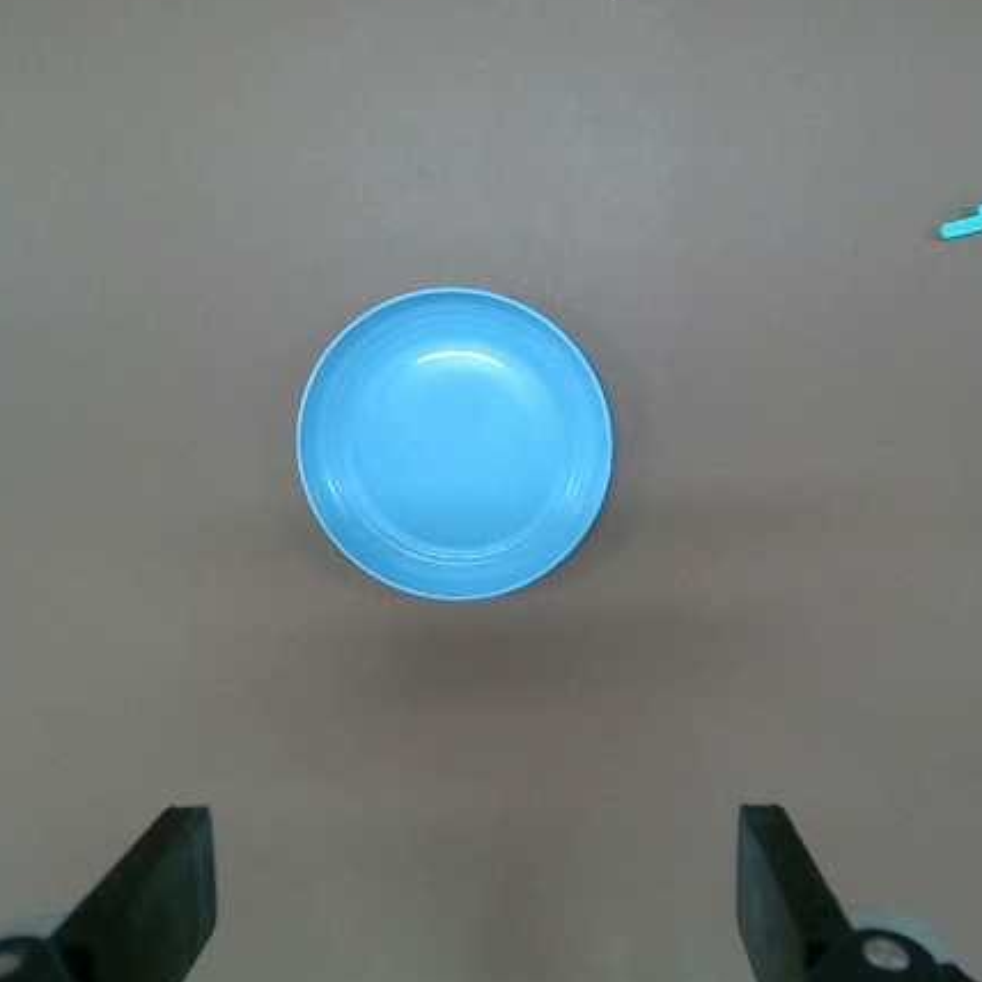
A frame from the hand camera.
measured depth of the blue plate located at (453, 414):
56.9 centimeters.
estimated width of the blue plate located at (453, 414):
19.7 centimeters.
